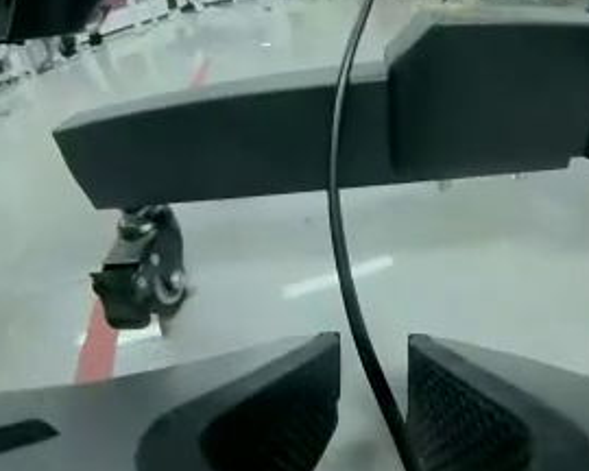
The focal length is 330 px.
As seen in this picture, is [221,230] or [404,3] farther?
[404,3]

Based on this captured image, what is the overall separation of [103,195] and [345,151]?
0.410 feet

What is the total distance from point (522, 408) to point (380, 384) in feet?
0.175

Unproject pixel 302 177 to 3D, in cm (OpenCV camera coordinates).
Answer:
(0.3, -2.4, 13.6)

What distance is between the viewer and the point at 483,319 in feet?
0.507

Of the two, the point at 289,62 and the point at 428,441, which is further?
the point at 289,62

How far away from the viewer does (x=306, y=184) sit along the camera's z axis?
0.138 meters

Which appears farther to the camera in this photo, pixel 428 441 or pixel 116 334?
pixel 116 334

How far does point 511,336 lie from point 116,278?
206mm

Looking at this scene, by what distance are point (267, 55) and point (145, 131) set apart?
2.403 feet

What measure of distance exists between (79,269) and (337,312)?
0.224 m

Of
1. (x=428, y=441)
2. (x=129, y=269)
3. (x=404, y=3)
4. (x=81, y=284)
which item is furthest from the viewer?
(x=404, y=3)

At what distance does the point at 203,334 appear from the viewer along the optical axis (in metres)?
0.200

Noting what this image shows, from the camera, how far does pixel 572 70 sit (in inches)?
3.17

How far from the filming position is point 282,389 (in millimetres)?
87

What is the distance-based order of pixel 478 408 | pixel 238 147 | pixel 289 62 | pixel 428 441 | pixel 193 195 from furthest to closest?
pixel 289 62 → pixel 193 195 → pixel 238 147 → pixel 428 441 → pixel 478 408

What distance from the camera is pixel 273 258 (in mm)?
230

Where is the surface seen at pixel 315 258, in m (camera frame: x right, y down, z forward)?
(0.013, 0.015, 0.221)

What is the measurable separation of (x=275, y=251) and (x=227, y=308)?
5.0 cm

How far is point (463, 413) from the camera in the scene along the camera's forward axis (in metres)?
0.074

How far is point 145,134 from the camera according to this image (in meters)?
0.135

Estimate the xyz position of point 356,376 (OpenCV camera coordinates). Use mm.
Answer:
(28, 70, 159)

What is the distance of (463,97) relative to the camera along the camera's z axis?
0.097 m
